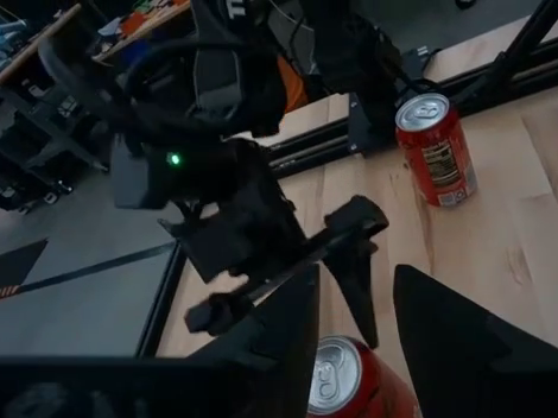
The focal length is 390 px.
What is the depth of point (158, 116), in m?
0.248
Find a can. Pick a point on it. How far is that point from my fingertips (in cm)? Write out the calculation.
Where the fingertips would meet: pixel (361, 284), depth ≈ 11.0 cm
Can: pixel (430, 130), depth ≈ 36.8 cm
Forward = object depth − fingertip depth = 36.8 − 11.0 = 25.8 cm
Right of the fingertips ≈ 9.1 cm
Down from the fingertips ≈ -10.3 cm
Distance = √(forward² + right² + down²) = √(25.8² + 9.1² + (-10.3)²) = 29.2 cm
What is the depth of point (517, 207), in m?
0.408
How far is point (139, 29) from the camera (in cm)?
285.4
